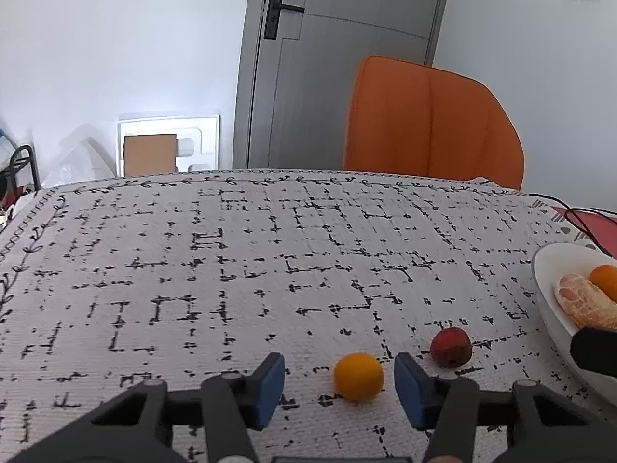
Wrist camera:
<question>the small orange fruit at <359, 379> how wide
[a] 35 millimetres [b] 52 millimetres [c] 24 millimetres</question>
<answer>[c] 24 millimetres</answer>
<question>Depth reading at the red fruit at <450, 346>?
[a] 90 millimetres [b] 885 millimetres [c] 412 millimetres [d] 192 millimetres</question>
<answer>[d] 192 millimetres</answer>
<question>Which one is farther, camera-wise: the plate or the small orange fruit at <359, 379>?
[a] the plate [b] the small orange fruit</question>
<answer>[a] the plate</answer>
